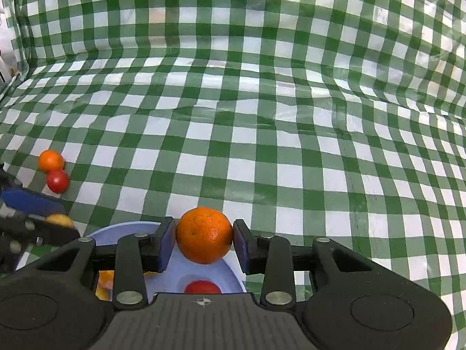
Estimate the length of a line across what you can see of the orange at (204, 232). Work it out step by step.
Real span ≈ 3.3 cm
Edge pixels: (195, 262), (212, 209)
Span in the image = √((212 - 195)² + (262 - 209)²) = 56 px
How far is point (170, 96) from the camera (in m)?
0.401
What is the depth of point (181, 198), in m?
0.287
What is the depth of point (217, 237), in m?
0.134
